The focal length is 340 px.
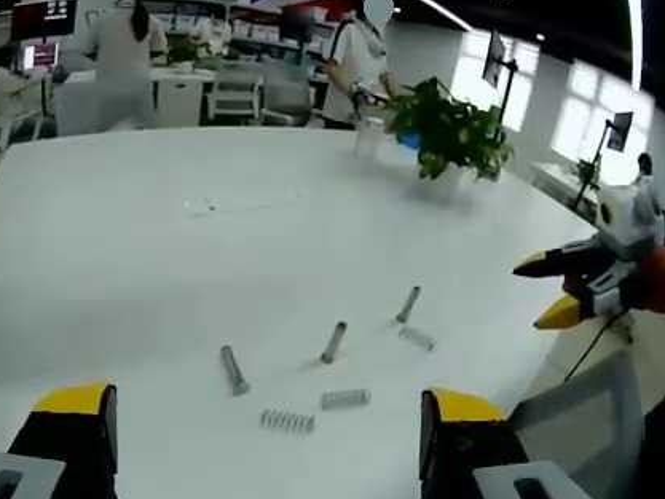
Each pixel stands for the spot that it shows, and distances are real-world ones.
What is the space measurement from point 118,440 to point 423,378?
0.346 m

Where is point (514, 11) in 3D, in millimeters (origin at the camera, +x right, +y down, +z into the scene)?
(3102, -3629, 3805)

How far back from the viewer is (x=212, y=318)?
0.389 m

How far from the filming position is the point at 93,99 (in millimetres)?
935

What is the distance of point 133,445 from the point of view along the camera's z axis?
0.226m

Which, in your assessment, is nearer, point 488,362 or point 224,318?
point 224,318

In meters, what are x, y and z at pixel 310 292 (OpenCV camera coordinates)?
(-0.031, 0.062, 0.481)

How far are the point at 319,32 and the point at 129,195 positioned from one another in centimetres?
583.2

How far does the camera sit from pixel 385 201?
0.857 m

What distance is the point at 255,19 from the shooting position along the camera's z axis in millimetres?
4834

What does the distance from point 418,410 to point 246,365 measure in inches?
8.00

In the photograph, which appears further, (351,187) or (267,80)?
(267,80)

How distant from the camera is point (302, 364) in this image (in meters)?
0.369

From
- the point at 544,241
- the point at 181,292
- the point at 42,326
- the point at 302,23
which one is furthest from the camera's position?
the point at 302,23

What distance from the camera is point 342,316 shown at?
455 millimetres

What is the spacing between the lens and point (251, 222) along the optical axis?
1.980 feet

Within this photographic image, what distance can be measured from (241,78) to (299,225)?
2731mm

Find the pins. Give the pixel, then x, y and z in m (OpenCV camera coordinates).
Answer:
(335,343), at (0.005, 0.104, 0.364)
